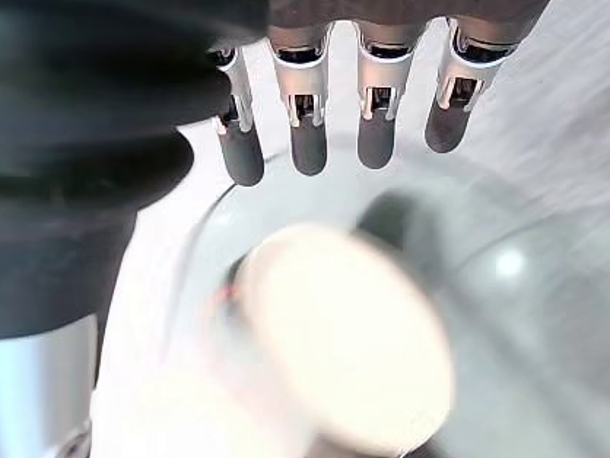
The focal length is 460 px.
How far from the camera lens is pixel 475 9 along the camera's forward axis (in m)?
0.094

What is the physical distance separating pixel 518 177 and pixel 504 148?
0.046 meters

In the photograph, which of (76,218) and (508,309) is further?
(508,309)

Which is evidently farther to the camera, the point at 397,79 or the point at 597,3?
the point at 597,3

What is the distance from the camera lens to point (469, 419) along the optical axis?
2.699 ft

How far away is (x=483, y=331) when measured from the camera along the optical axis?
74.8cm

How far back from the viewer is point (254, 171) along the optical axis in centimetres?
17.1

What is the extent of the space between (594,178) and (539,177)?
6.6 centimetres

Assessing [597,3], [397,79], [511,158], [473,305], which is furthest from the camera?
[473,305]

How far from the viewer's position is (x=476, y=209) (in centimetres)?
69.1

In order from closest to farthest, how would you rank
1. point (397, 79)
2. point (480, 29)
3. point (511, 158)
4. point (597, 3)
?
point (480, 29)
point (397, 79)
point (597, 3)
point (511, 158)

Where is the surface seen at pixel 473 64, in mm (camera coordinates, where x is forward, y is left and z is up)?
(133, -48, 46)

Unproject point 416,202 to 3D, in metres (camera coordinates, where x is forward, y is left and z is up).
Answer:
(0.752, -0.183, 0.043)

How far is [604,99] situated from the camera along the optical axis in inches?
21.82

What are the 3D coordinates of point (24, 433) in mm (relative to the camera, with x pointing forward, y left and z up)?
(64, 39, -28)

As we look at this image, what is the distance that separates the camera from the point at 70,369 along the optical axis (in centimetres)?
6.5

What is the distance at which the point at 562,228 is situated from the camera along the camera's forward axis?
0.621m

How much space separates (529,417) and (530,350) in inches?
5.33

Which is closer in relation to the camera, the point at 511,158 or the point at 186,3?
the point at 186,3

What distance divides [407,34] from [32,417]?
118 millimetres

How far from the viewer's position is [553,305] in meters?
0.661

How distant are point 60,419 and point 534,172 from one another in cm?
66.5

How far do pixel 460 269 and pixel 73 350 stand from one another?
0.735m
